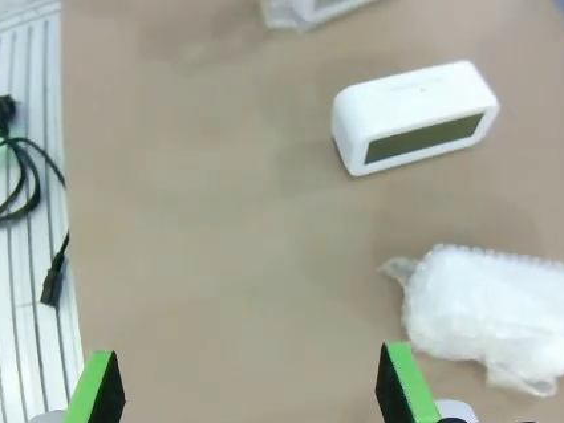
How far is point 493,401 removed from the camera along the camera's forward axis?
0.349m

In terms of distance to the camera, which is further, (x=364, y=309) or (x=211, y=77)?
(x=211, y=77)

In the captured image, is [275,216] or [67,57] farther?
[67,57]

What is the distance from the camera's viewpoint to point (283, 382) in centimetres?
35.9

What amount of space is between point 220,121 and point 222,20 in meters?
0.130

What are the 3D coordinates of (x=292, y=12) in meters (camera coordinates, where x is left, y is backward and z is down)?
(-0.014, -0.480, -0.208)

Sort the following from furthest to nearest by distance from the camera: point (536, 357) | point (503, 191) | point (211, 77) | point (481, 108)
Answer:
point (211, 77), point (503, 191), point (481, 108), point (536, 357)

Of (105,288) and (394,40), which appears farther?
(394,40)

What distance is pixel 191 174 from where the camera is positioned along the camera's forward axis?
425 mm

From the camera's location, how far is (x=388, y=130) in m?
0.360

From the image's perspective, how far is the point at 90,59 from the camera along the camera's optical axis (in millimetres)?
478

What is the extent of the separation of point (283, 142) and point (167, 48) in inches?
6.61

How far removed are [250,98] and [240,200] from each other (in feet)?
0.346

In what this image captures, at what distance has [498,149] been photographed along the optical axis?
433 mm

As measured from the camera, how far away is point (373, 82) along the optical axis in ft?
1.229

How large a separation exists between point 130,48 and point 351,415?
0.417 meters

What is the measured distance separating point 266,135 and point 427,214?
160mm

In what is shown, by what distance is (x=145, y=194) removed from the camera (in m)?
0.419

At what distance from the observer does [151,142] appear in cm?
43.8

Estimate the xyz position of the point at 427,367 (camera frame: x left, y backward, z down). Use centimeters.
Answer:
(-11.8, -36.1, 12.3)

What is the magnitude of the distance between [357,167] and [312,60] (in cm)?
13.5

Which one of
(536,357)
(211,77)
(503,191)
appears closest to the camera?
(536,357)

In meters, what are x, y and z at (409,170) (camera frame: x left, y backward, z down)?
(-0.114, -0.424, -0.037)
